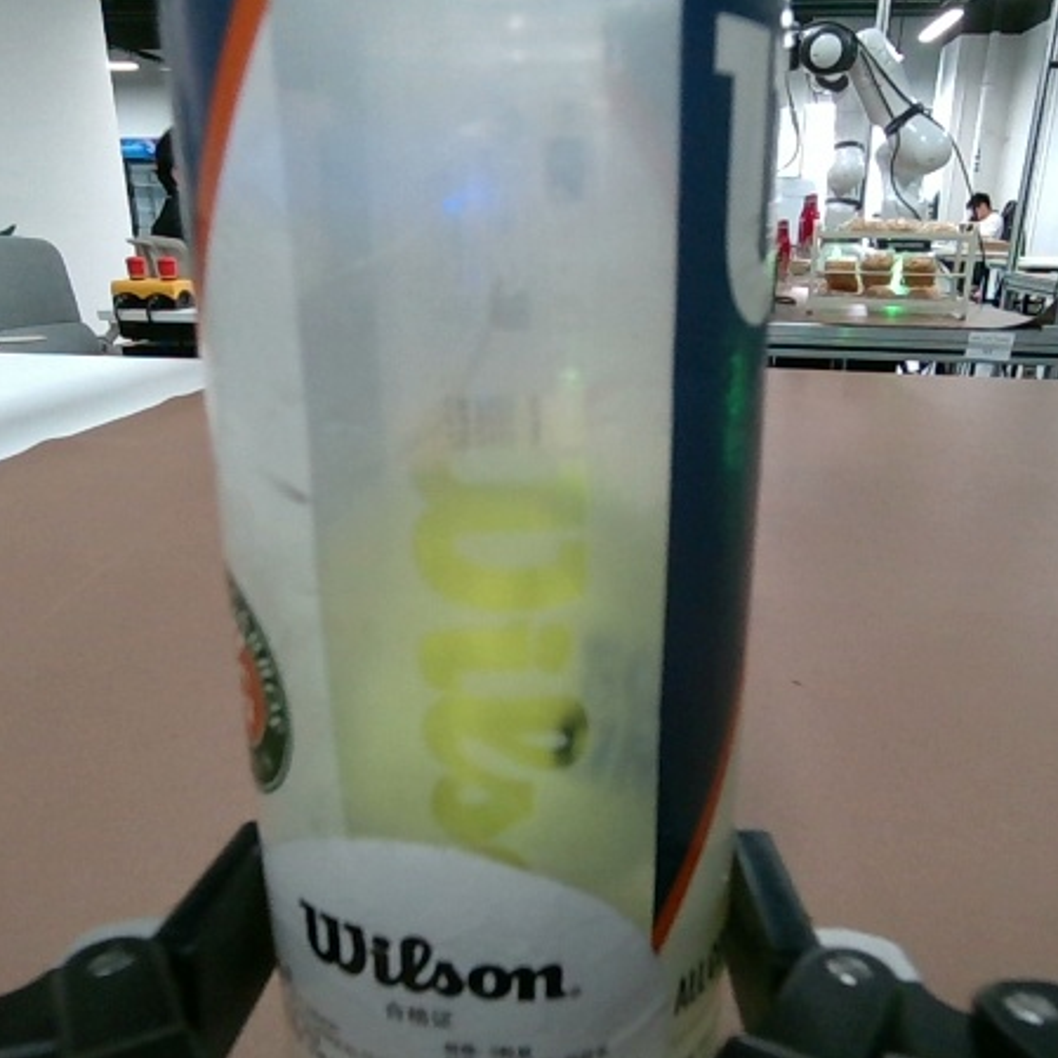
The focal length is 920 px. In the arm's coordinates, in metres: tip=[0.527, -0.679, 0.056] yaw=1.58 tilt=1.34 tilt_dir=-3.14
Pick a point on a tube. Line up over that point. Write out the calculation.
Tube: at (486, 566)
Where the gripper would land: below the picture
Offset right in the picture ~ 0.002 m
Offset up in the picture ~ -0.049 m, ignoring height (the point only appears above the landing spot because of the viewpoint)
Picture right, in the arm's axes = (cos(yaw), sin(yaw)) = (cos(1.58), sin(1.58)) = (-0.009, 1.000)
Picture up, in the arm's axes = (-sin(yaw), cos(yaw)) = (-1.000, -0.009)
Move = offset right * picture right + offset up * picture up = 0.002 * (-0.009, 1.000) + (-0.049) * (-1.000, -0.009) = (0.049, 0.002) m
Target = tip + move = (0.527, -0.679) + (0.049, 0.002) = (0.576, -0.677) m
Length of the move = sqrt(0.049**2 + 0.002**2) = 0.049 m
Lined up before moving (within 0.02 m)? 0.049 >= 0.02, so no
